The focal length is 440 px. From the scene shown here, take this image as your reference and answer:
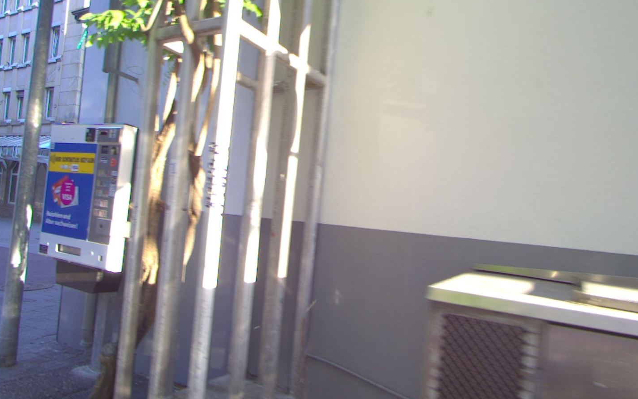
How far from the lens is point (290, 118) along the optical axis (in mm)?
2607

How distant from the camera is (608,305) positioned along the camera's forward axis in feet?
6.35

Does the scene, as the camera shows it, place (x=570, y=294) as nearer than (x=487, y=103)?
Yes

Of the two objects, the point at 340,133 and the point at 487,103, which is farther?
the point at 340,133

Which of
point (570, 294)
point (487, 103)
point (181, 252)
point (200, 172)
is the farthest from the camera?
point (181, 252)

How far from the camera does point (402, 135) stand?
104 inches

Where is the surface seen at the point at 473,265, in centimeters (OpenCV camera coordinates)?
(84, 34, 232)

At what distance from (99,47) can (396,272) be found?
7.02 ft

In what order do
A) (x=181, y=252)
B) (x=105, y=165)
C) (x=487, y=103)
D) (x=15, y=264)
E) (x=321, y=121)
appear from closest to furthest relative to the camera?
(x=487, y=103), (x=321, y=121), (x=105, y=165), (x=181, y=252), (x=15, y=264)

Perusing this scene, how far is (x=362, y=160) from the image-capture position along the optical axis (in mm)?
2753

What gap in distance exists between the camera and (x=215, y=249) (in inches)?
111

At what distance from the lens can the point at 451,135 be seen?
2.47 m

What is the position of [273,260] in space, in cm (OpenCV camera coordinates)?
(-30, 38, 289)

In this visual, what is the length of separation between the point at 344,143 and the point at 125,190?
5.45 ft

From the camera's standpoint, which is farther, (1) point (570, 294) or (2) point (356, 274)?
(2) point (356, 274)

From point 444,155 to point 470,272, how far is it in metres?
0.66

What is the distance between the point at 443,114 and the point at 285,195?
1.14 meters

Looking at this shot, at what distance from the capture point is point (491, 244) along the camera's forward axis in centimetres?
228

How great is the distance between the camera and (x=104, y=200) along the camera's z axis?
10.7ft

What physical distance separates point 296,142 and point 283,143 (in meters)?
0.34

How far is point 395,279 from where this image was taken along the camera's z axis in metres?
2.53

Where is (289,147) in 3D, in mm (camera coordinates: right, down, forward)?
(-166, -286, 2588)

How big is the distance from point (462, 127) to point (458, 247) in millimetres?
648
